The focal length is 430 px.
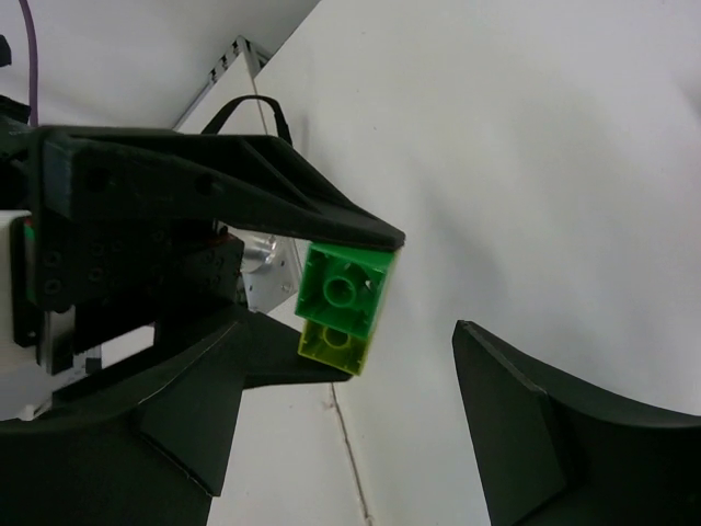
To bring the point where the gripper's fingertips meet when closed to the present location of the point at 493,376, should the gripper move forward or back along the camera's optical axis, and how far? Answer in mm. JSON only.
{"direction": "back", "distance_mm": 40}

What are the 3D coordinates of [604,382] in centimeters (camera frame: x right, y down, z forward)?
(15.7, 7.3, 27.3)

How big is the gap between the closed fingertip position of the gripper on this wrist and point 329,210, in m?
0.05

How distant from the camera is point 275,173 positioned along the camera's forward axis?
178mm

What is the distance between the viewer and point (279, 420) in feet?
1.47

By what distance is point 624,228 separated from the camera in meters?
0.28

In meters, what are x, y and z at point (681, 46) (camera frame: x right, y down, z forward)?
(0.211, -0.145, 0.279)

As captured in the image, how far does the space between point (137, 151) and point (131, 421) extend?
8.9 cm

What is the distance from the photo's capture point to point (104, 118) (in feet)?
2.41

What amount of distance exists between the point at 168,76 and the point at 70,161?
26.91 inches

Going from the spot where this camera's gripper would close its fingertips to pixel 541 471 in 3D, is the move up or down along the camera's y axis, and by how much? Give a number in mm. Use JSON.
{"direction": "down", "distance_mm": 17}

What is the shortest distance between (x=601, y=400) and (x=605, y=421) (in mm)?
18

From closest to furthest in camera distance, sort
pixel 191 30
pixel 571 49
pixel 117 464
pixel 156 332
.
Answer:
1. pixel 117 464
2. pixel 156 332
3. pixel 571 49
4. pixel 191 30

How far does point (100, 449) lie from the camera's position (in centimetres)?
6.3

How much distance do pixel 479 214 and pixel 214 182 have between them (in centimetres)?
25.2

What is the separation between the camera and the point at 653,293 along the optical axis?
0.868 ft

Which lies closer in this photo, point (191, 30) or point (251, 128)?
point (251, 128)

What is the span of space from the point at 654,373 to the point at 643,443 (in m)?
0.25

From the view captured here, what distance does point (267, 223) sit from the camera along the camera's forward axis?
6.21 inches

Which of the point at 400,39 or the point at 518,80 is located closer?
the point at 518,80

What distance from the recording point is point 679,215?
0.862 ft

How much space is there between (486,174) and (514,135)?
37 mm

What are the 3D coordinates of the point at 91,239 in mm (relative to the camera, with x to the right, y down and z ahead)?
(-90, -10, 144)

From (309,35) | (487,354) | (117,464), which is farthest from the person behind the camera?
(309,35)

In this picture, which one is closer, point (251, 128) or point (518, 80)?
point (518, 80)

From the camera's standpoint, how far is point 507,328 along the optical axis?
31.9cm

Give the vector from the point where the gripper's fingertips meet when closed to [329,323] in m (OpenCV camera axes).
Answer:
(-0.009, 0.001, 0.025)
